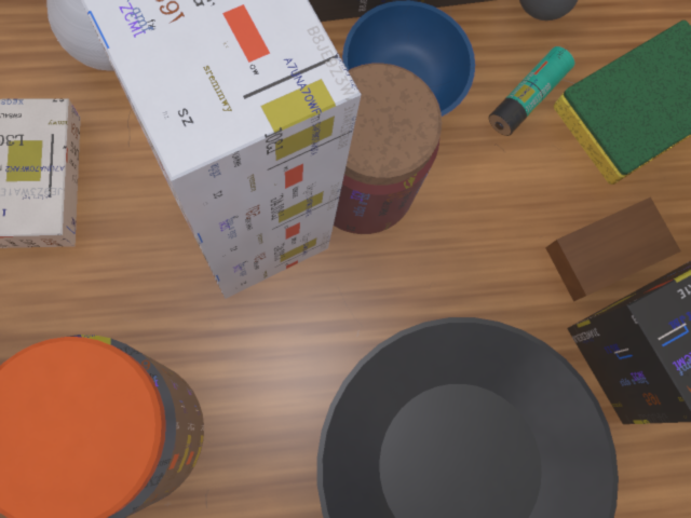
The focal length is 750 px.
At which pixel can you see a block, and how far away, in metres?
[612,248], 0.440 metres

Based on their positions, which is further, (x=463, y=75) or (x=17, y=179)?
(x=463, y=75)

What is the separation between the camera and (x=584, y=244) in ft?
1.442

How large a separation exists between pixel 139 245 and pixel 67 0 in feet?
0.460

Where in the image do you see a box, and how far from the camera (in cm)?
[239, 122], 23.9 cm

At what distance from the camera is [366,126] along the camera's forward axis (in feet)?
1.176

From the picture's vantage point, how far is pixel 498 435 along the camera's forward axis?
0.426 meters

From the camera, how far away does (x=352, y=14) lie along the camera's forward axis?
48.0 cm

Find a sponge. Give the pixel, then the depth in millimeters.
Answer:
(633, 105), 458 millimeters

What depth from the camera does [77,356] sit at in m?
0.294

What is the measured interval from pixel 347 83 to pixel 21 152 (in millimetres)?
253

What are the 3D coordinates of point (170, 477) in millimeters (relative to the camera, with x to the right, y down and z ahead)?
(-77, 96, 329)

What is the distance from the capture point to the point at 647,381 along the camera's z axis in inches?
15.13

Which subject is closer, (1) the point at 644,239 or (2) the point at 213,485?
(2) the point at 213,485

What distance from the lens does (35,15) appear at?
46.9cm

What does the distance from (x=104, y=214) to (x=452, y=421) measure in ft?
0.779

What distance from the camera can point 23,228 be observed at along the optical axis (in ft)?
1.344

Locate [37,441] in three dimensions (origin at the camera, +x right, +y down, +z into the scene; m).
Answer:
(-0.118, 0.070, 0.285)

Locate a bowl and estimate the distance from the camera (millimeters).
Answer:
(416, 48), 477 millimeters

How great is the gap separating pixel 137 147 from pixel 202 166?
236 mm
